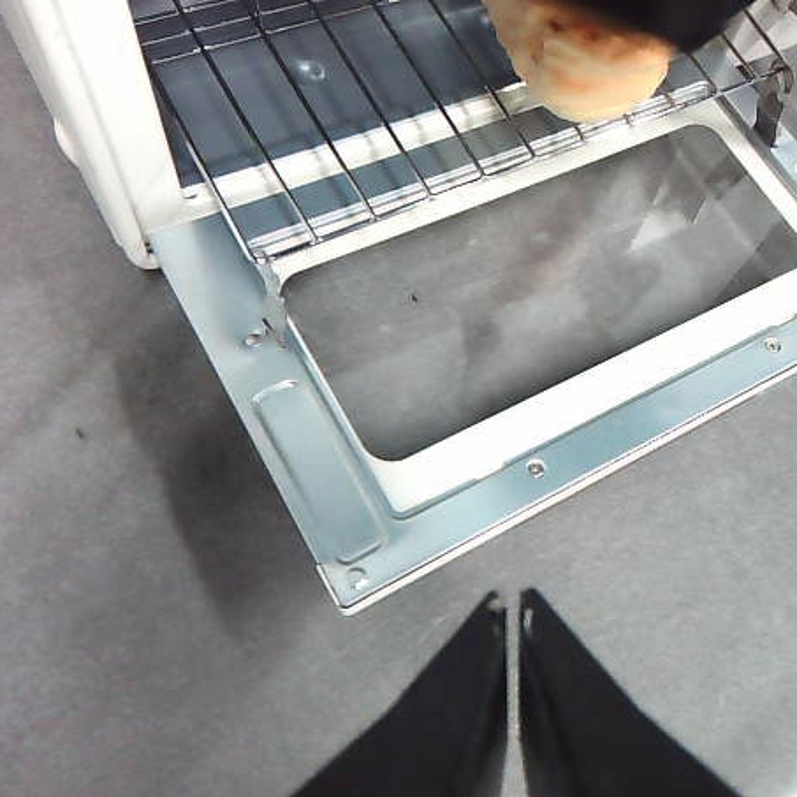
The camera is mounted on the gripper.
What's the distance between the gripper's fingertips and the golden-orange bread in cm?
21.9
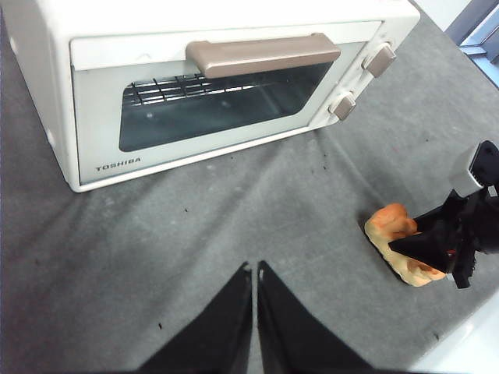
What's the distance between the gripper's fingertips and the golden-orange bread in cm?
34.6
